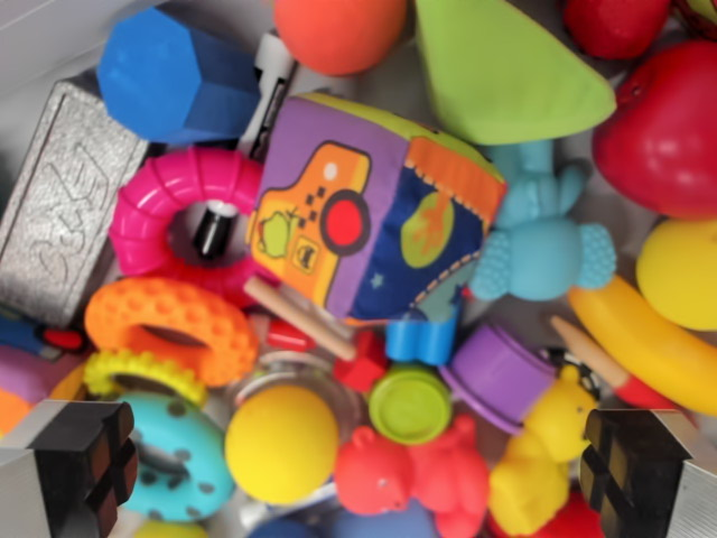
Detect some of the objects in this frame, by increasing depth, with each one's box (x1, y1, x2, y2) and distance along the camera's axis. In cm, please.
1. blue hexagonal prism: [99, 9, 260, 145], 24.5 cm
2. red toy apple: [593, 40, 717, 219], 24.7 cm
3. pink ring toy: [109, 148, 274, 308], 26.8 cm
4. yellow ball: [636, 220, 717, 331], 28.1 cm
5. orange ring toy: [85, 277, 258, 387], 28.1 cm
6. yellow ball: [225, 386, 339, 504], 29.3 cm
7. silver metal box: [0, 74, 149, 326], 29.4 cm
8. purple cup: [440, 324, 556, 435], 29.7 cm
9. yellow toy banana: [568, 277, 717, 416], 30.2 cm
10. red bear toy: [334, 415, 488, 538], 30.6 cm
11. turquoise ring toy: [120, 391, 235, 522], 35.1 cm

